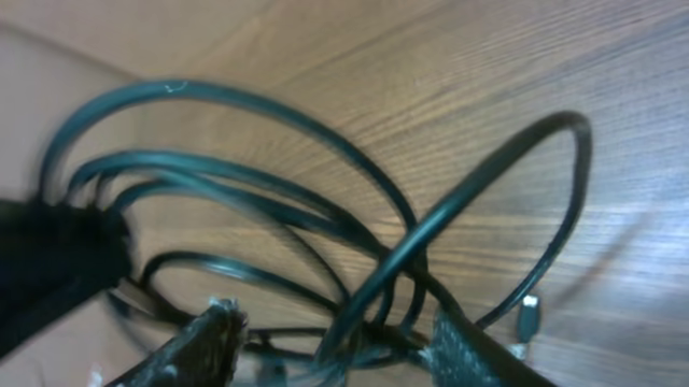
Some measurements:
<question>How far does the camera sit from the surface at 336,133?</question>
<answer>16.2 inches</answer>
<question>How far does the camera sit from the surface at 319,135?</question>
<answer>16.3 inches</answer>
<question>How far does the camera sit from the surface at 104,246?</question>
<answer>3.9 inches</answer>
